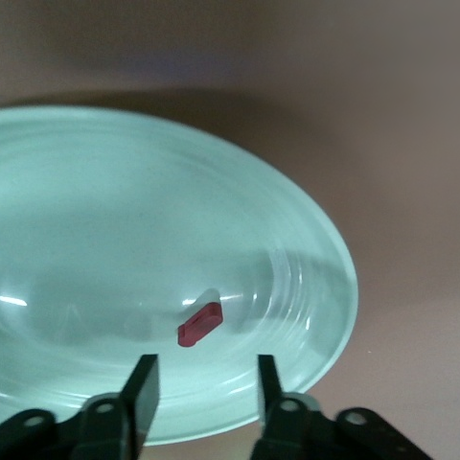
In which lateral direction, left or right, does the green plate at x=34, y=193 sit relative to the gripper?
I'm going with left.
